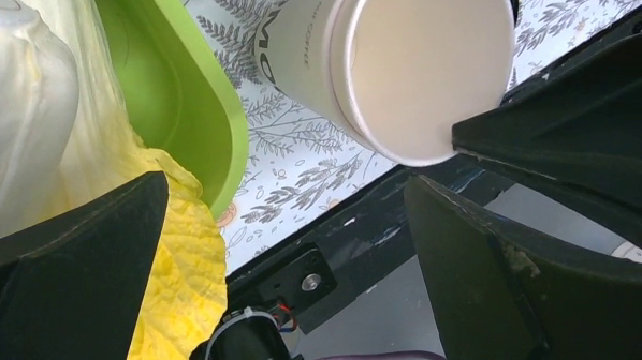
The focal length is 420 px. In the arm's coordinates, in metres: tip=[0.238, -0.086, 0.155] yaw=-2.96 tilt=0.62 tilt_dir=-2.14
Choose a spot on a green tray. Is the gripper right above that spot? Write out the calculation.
Green tray: at (185, 107)
Where the gripper would land: (232, 121)
Error right in the picture: about -0.010 m
Error up in the picture: about -0.012 m (measured parallel to the ground, though from here the point appears above the landing spot)
Picture right, in the arm's axes = (cos(yaw), sin(yaw)) = (cos(-2.96), sin(-2.96)) = (-0.984, -0.181)
Picture up, in the arm's axes = (-sin(yaw), cos(yaw)) = (0.181, -0.984)
Move = error right * picture right + error up * picture up = -0.010 * (-0.984, -0.181) + (-0.012) * (0.181, -0.984) = (0.008, 0.014) m
Target = tip + move = (0.238, -0.086) + (0.008, 0.014) = (0.246, -0.072) m
Length of the move = sqrt(0.008^2 + 0.014^2) = 0.016 m
Lined up (within 0.02 m)? 0.016 < 0.02, so yes
